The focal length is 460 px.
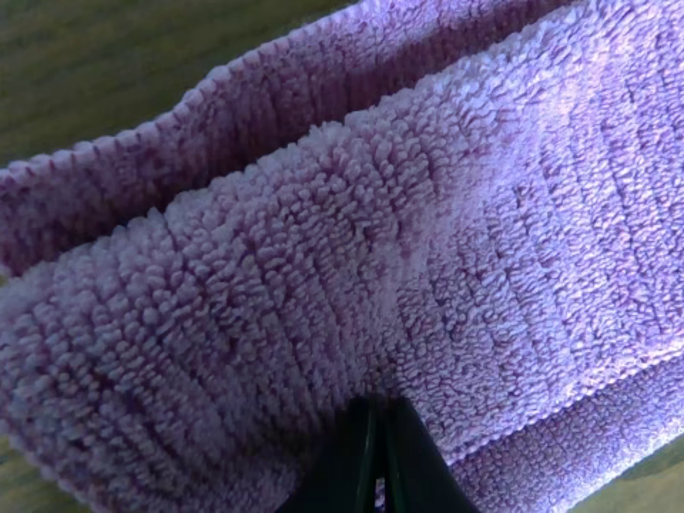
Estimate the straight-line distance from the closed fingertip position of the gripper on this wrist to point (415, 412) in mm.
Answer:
14

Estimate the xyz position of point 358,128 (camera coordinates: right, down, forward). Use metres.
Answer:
(0.003, -0.022, 0.078)

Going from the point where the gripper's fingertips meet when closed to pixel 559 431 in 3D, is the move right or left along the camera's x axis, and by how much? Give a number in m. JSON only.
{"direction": "right", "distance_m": 0.042}

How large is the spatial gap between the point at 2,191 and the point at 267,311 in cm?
4.4

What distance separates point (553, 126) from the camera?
86 mm

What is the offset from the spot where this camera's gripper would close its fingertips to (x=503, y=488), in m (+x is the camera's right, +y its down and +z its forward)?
(0.029, 0.017, 0.003)

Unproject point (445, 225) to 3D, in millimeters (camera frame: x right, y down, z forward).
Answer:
(19, -6, 85)

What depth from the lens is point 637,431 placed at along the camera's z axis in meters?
0.101

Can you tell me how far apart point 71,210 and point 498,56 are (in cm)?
7.7

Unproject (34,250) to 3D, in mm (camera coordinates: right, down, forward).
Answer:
(-48, -1, 77)

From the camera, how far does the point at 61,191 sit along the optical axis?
0.253 ft

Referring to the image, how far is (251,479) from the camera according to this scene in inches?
3.39

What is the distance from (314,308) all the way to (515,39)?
61 millimetres

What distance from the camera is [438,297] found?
87 mm

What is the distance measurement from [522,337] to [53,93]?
0.099 m

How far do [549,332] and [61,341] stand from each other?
0.284ft

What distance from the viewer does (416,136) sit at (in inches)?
3.11

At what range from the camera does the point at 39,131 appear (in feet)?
0.282

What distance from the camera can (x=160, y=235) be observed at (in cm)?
7.5

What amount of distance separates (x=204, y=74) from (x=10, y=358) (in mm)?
57

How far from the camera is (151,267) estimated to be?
73mm
